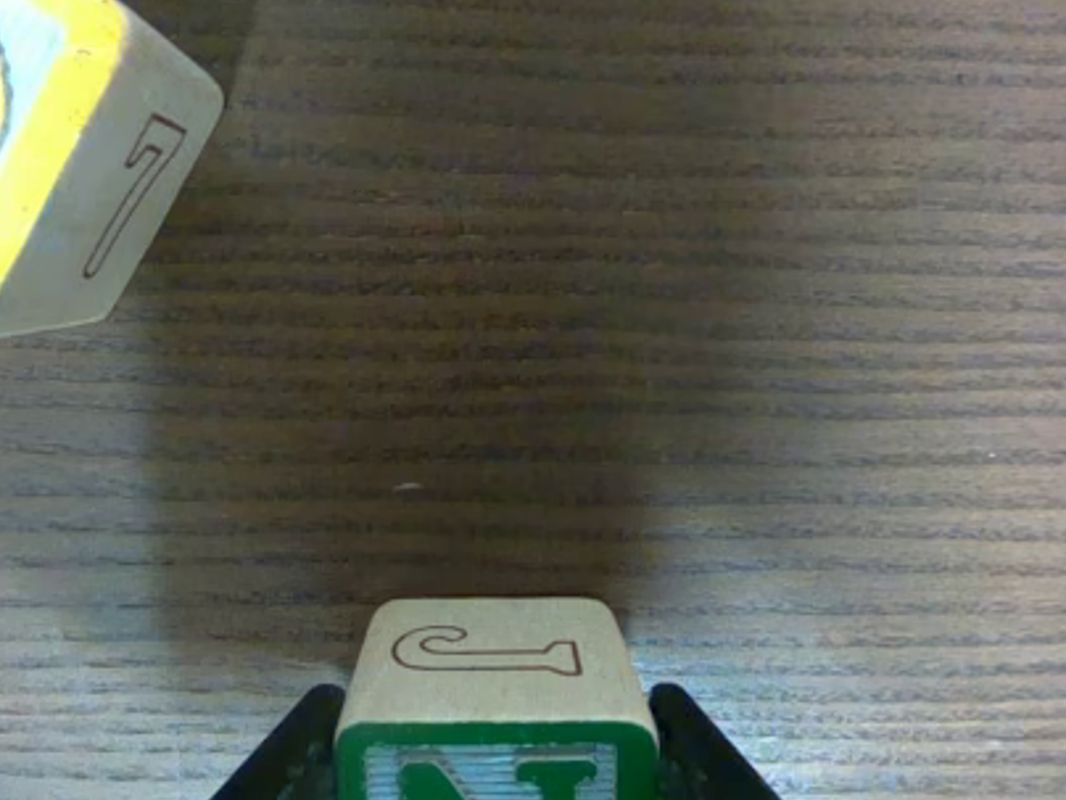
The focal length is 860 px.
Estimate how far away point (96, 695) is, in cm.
10.7
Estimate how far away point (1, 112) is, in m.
0.065
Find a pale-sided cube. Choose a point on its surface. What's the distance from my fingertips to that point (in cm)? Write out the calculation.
Where the fingertips would meet: at (473, 737), depth: about 9.5 cm
Pale-sided cube: at (494, 745), depth: about 7.6 cm
Ahead = object depth - fingertip depth = 7.6 - 9.5 = -1.9 cm
Right of the fingertips: about 0.2 cm
Down from the fingertips: about -0.6 cm
Straight-line distance = sqrt(ahead^2 + right^2 + down^2) = sqrt((-1.9)^2 + 0.2^2 + (-0.6)^2) = 2.0 cm
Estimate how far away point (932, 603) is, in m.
0.110
